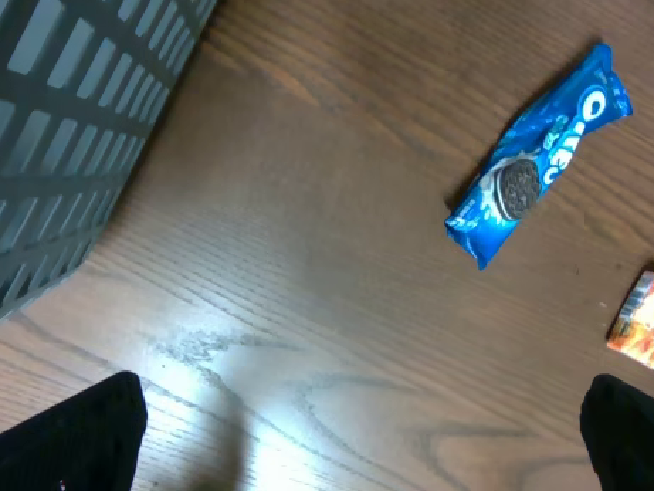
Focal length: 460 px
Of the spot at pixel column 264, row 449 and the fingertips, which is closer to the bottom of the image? the spot at pixel column 264, row 449
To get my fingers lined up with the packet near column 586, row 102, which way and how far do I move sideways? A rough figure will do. right by 7 in
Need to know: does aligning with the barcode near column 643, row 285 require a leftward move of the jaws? no
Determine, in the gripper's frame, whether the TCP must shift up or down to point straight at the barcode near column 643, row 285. down
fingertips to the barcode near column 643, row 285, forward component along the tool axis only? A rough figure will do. roughly 10 in
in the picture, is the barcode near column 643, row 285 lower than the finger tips no
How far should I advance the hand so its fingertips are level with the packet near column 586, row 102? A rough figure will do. roughly 11 in
